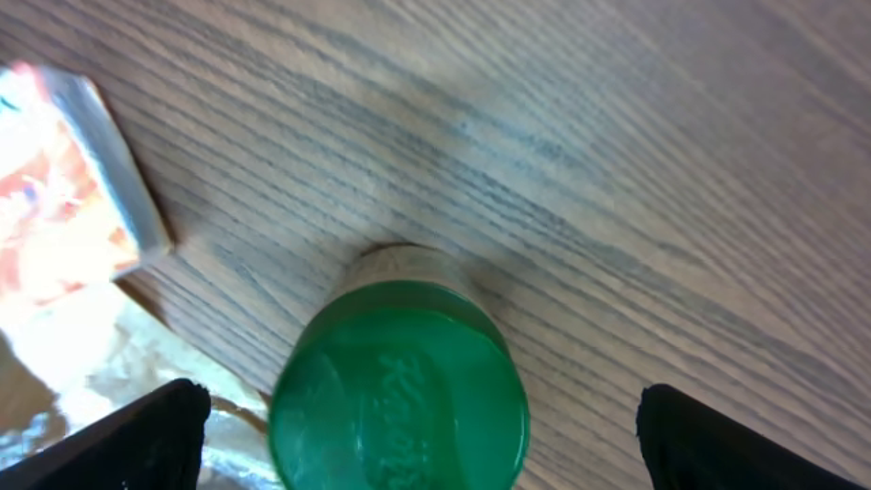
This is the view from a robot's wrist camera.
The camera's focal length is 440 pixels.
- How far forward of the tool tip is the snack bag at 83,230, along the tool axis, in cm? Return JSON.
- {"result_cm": 7}
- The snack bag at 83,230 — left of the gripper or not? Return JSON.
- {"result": true}
